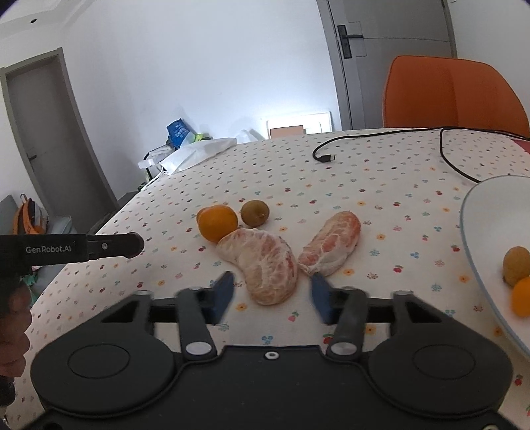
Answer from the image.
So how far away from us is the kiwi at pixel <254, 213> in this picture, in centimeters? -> About 24 cm.
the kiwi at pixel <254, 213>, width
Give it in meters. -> About 0.03 m.
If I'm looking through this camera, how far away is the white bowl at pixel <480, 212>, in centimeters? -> About 14 cm.
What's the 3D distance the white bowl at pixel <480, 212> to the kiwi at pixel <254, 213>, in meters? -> About 0.20 m.
